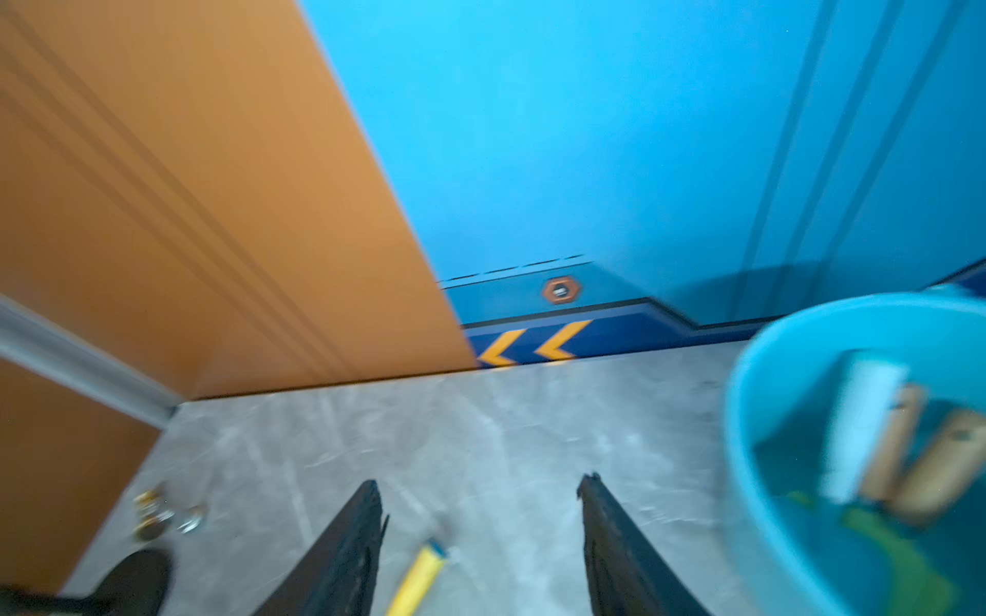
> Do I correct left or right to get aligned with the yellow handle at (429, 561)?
left
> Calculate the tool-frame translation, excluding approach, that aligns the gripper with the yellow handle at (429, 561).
51 mm left, 264 mm down
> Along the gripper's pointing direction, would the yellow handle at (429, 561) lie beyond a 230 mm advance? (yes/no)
no
